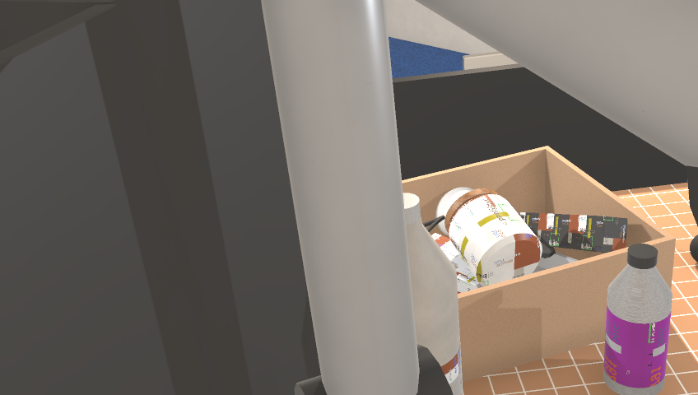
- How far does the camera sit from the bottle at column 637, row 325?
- Roughly 0.870 meters
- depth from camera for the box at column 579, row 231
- Roughly 1.054 meters
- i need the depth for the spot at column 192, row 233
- Roughly 0.566 meters
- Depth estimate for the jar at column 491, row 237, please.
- Roughly 0.974 meters
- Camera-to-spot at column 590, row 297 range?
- Roughly 0.972 meters
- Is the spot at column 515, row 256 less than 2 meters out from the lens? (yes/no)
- Yes
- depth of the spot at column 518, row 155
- Roughly 1.213 meters
